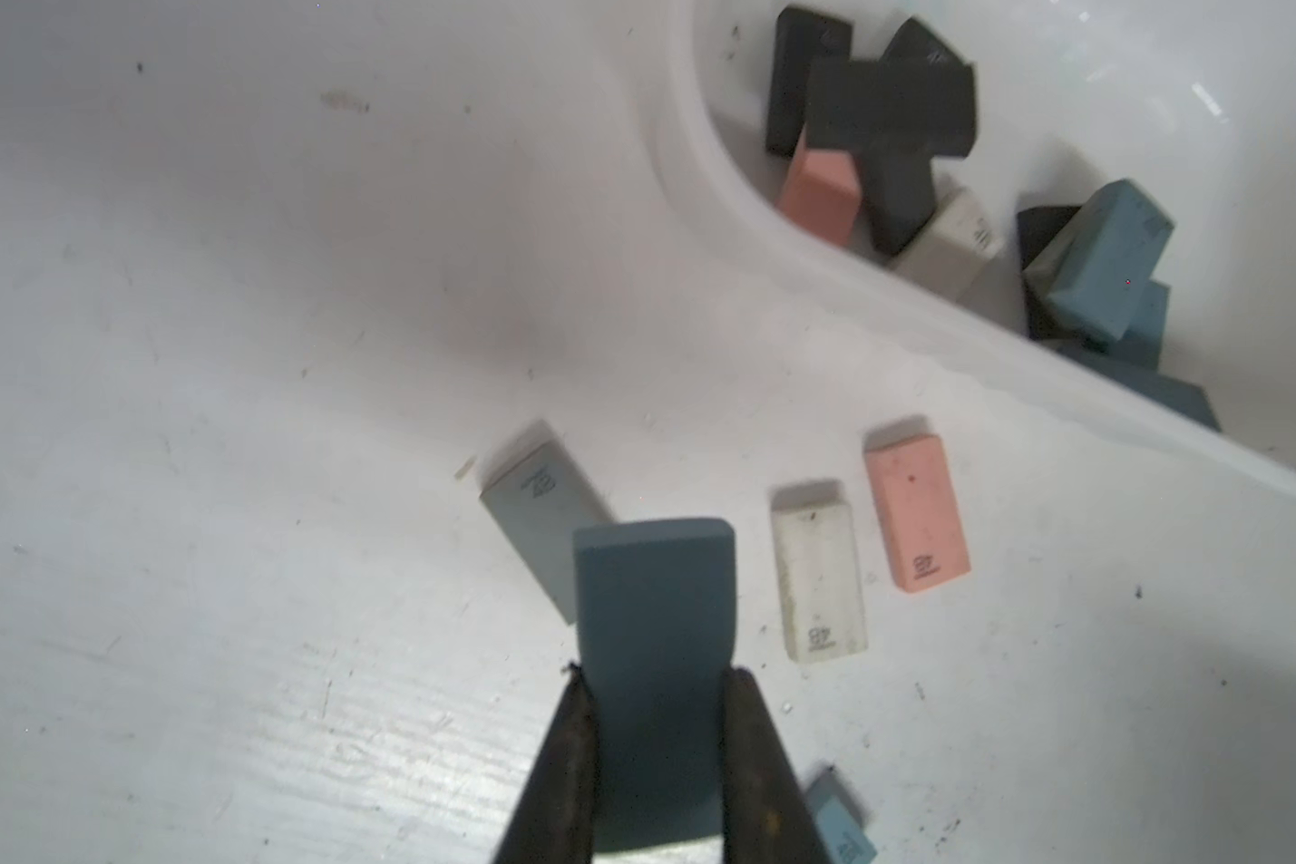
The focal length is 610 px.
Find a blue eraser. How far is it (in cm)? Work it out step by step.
Position in the image: (1089, 274)
Edges: (1058, 319), (1160, 209)
Span in the image = √((1160 − 1058)² + (319 − 209)²) = 150 px
Real span ≈ 4.8 cm
Depth = focal length × real span / span in the image = 610 × 4.8 / 150 = 19.5 cm
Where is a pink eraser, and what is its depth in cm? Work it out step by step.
Position in the image: (908, 467)
Edges: (879, 522), (957, 504)
Span in the image = √((957 − 879)² + (522 − 504)²) = 80 px
Real span ≈ 2.7 cm
Depth = focal length × real span / span in the image = 610 × 2.7 / 80 = 20.6 cm
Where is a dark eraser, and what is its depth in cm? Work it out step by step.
Position in the image: (878, 104)
Edges: (807, 101), (976, 111)
Span in the image = √((976 − 807)² + (111 − 101)²) = 169 px
Real span ≈ 4.5 cm
Depth = focal length × real span / span in the image = 610 × 4.5 / 169 = 16.2 cm
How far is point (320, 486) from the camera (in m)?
0.173
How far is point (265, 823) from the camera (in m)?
0.166
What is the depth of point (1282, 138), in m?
0.226
